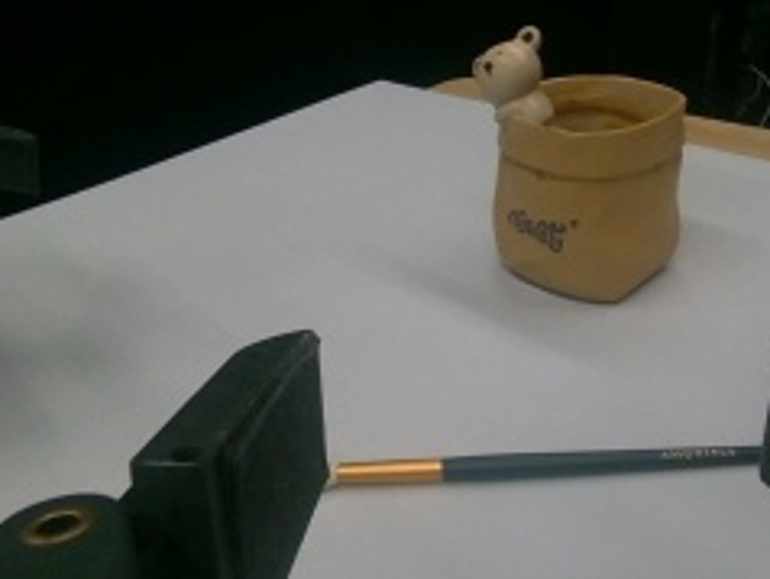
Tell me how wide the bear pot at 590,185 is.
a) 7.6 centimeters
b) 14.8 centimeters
a
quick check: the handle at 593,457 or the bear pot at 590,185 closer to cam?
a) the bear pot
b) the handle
b
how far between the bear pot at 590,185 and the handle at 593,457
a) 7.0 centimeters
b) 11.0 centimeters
b
